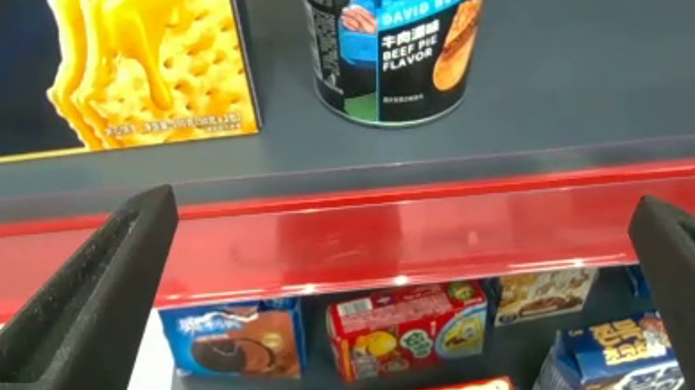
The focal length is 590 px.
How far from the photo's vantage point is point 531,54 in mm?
269

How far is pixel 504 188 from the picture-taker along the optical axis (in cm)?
22.1

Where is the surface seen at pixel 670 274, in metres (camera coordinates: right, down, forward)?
(0.061, 0.015, 0.108)

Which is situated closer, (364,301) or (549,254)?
(549,254)

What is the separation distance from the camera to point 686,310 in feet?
0.334

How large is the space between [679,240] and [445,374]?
475 millimetres

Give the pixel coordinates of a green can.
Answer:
[393,24]

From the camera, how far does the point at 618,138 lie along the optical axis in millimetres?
228

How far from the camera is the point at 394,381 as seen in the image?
55.3cm

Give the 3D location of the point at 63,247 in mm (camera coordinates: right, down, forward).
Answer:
(-107, 20, 221)

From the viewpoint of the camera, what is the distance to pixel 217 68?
0.219 meters

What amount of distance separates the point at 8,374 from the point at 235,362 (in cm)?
49.3

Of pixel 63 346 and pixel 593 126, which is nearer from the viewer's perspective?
pixel 63 346

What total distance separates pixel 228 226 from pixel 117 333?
0.405 ft

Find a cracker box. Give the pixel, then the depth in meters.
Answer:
(17, 40), 0.202 meters

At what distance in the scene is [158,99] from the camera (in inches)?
8.82

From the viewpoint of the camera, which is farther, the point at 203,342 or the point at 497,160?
the point at 203,342

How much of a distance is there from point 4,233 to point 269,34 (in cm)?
14.6

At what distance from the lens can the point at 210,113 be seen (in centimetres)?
23.1
